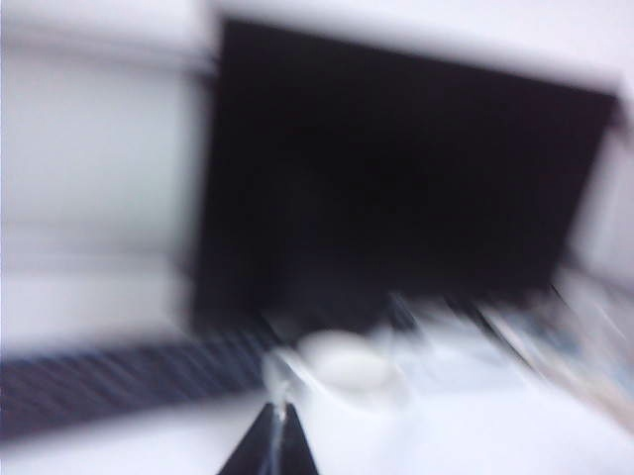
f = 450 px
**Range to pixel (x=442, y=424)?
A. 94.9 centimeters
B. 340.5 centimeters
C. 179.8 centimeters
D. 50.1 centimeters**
D.

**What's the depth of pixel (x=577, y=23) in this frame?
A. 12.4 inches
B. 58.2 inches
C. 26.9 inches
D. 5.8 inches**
C.

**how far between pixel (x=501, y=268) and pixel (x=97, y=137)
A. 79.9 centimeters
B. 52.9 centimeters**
B.

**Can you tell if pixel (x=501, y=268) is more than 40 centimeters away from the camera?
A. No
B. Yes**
B.

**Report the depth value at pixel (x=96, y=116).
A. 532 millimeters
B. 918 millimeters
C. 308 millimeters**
A.

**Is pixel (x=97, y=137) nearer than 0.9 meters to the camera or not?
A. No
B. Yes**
B.

